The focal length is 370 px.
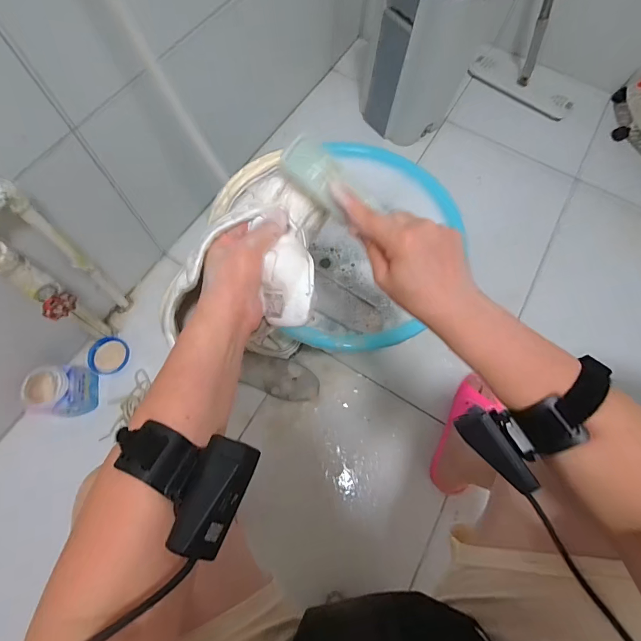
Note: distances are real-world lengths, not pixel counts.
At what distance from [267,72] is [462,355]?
0.789 metres

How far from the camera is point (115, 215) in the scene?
0.730 m

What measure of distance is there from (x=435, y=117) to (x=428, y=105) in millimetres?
57

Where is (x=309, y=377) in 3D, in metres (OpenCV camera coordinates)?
(-0.025, 0.117, 0.783)

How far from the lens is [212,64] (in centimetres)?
70.3

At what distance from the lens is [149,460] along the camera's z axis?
0.249 meters

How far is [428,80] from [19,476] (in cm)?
123.8

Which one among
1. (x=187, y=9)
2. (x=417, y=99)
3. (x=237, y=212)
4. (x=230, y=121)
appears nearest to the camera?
(x=237, y=212)

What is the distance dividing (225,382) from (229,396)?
1.3cm

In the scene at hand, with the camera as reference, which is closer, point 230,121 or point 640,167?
point 230,121

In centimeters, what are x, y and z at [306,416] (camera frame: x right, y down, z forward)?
(-3.0, 19.4, 76.4)

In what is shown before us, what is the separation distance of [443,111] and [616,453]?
968 millimetres

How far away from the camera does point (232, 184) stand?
364 mm

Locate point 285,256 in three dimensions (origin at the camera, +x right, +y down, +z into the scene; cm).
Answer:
(-3.3, -5.9, 33.0)

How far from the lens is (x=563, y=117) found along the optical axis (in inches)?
40.51

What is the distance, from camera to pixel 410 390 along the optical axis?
2.808 ft

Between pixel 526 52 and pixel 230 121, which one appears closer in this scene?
pixel 230 121

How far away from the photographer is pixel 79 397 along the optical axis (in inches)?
27.13

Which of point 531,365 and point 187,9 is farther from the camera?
point 187,9

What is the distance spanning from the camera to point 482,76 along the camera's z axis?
3.483ft

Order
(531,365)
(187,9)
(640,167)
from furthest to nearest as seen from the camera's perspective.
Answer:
(640,167) > (187,9) > (531,365)

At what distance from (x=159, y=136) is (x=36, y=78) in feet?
0.717

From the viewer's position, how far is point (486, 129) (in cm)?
113.8
